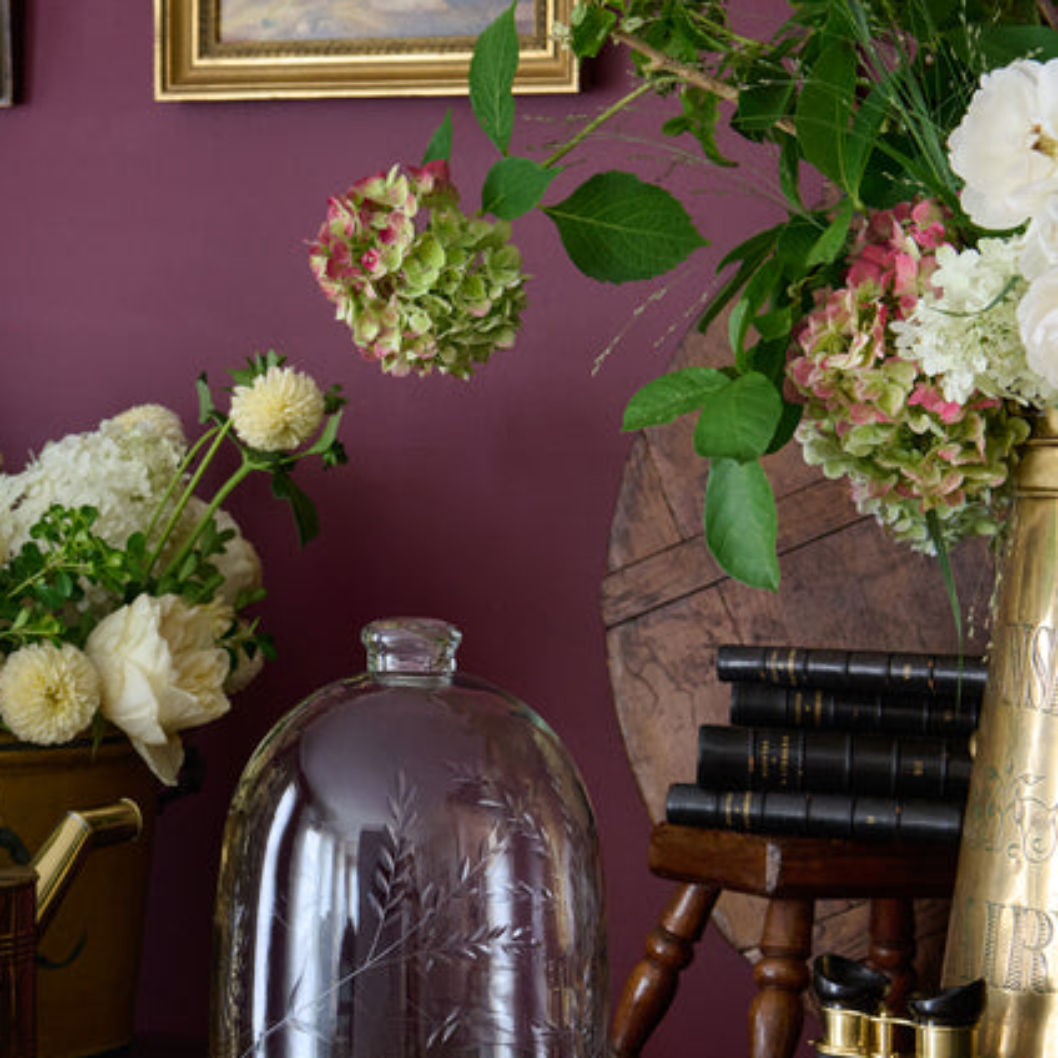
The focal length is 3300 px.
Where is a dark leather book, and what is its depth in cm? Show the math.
Position in the image: (814, 814)
Edges: (667, 804), (959, 822)
Span in the image = √((959 − 667)² + (822 − 804)²) = 293 px
Real span ≈ 14.6 cm
Depth = focal length × real span ÷ span in the image = 3300 × 14.6 ÷ 293 = 164.4 cm
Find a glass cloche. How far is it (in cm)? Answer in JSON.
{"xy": [410, 944], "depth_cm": 161.8}
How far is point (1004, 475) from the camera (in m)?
1.490
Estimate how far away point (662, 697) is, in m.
1.856
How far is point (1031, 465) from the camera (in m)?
1.497
